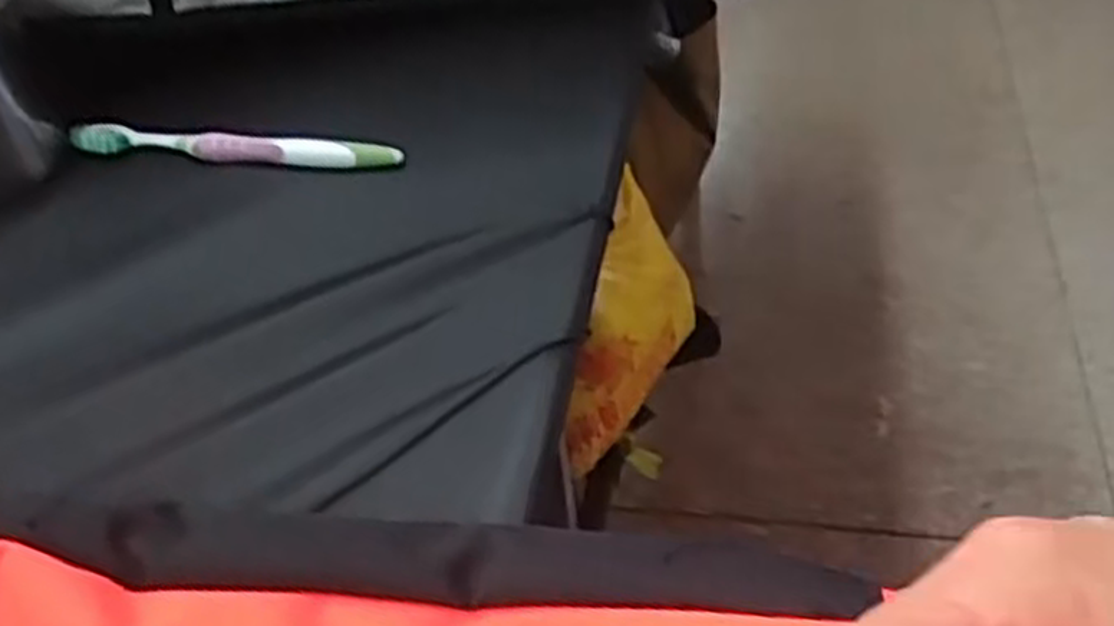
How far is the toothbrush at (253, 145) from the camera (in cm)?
57.7
